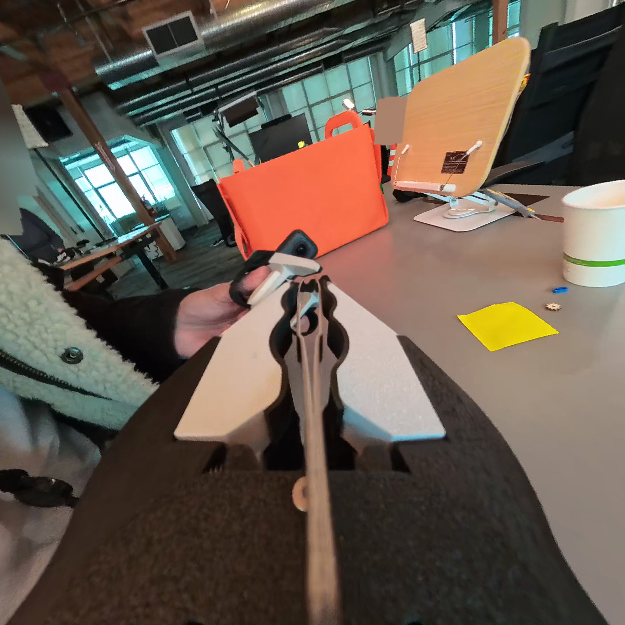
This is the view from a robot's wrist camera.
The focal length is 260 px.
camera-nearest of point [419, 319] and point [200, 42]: point [419, 319]
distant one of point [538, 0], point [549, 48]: point [538, 0]
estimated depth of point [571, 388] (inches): 10
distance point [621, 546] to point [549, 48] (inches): 53
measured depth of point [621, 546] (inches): 6
